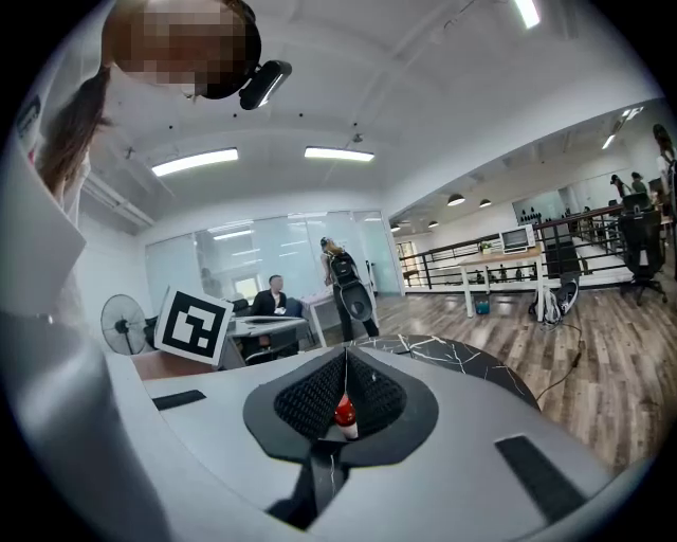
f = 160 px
the spot at (364, 223) camera depth (meters): 3.87
Euclidean distance the spot at (373, 198) to the spot at (213, 177) (meters): 3.67
the spot at (287, 287) z distance from camera (meters): 2.90
the spot at (483, 217) distance from lens (meters): 3.83
sensor-to-spot at (373, 198) distance (meters): 3.88
the spot at (213, 177) camera range (meters): 2.35
